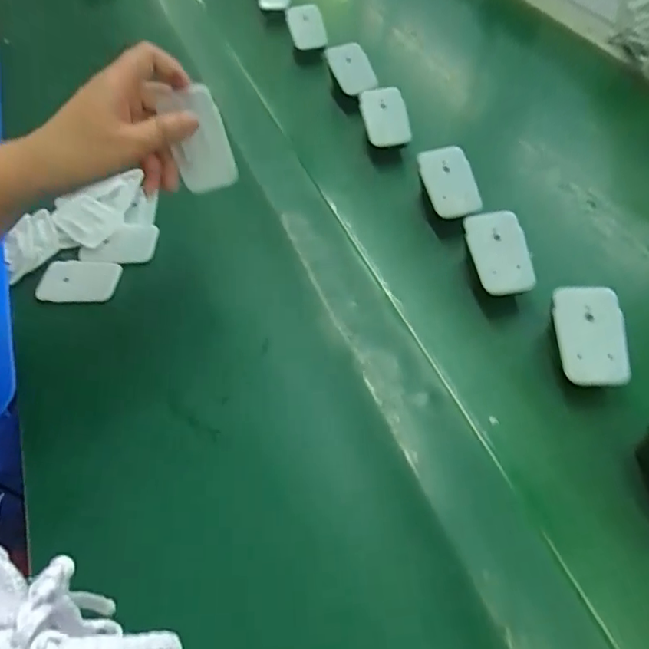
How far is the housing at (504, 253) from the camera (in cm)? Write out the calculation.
Edges: (488, 213), (510, 295)
Physical span ≈ 6.7 cm
Span in the image = √((510 − 488)² + (295 − 213)²) = 85 px
Focal length ≈ 530 px
Distance = focal length × physical span / span in the image = 530 × 6.7 / 85 = 41.8 cm
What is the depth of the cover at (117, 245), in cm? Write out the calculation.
Edges: (80, 249), (155, 252)
Physical span ≈ 7.0 cm
Span in the image = √((155 − 80)² + (252 − 249)²) = 75 px
Distance = focal length × physical span / span in the image = 530 × 7.0 / 75 = 49.5 cm
